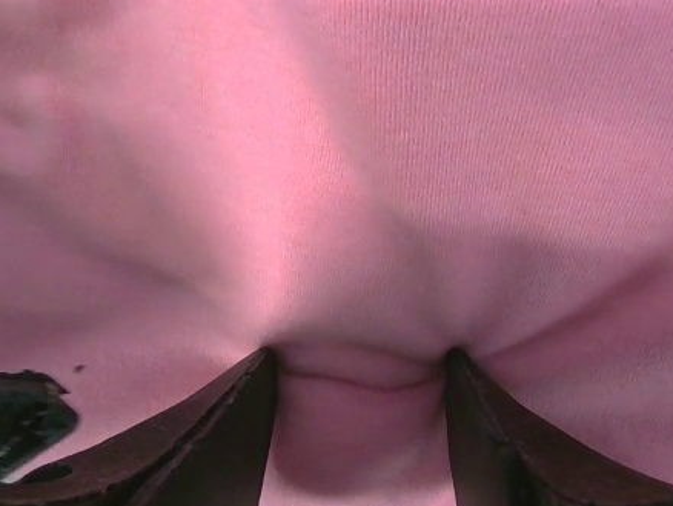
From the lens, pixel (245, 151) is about 0.13 meters away.
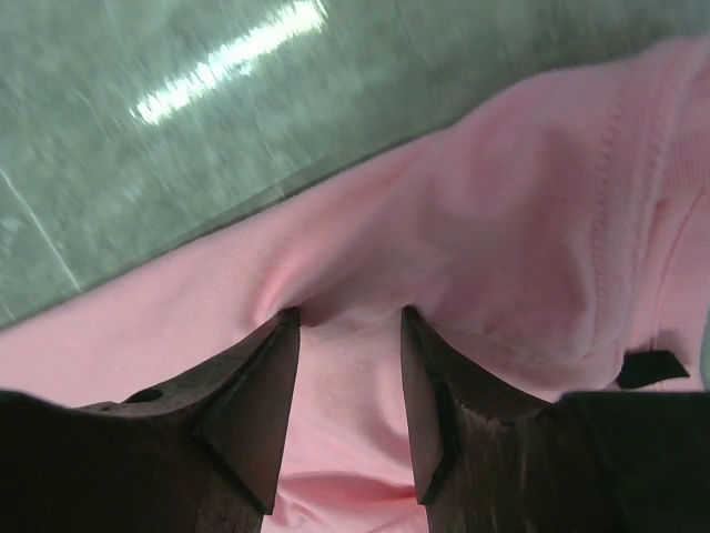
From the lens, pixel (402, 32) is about 0.10 meters away.
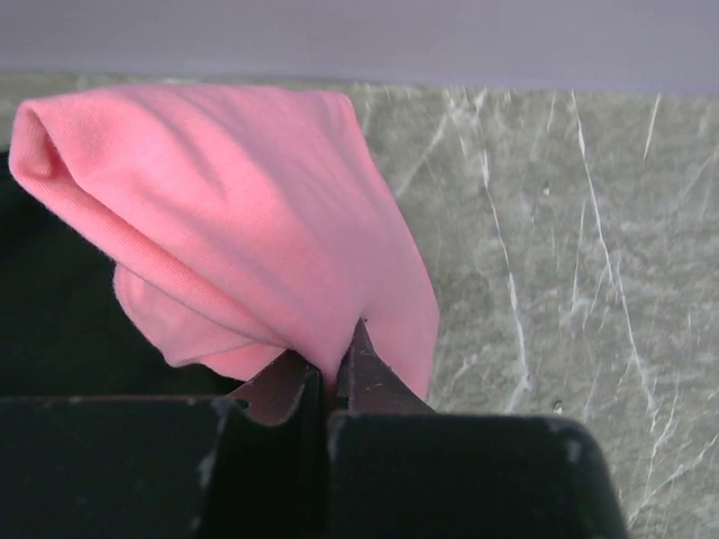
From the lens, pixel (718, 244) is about 0.42 meters away.
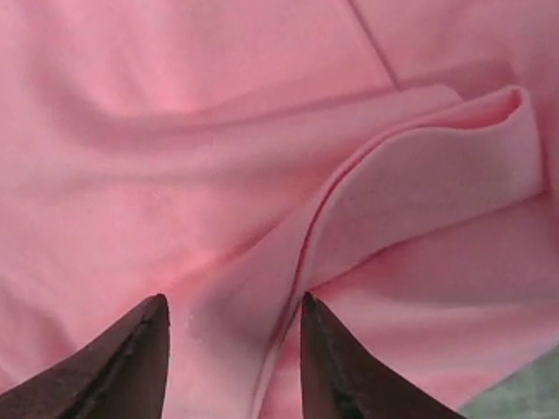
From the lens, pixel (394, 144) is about 0.14 meters away.
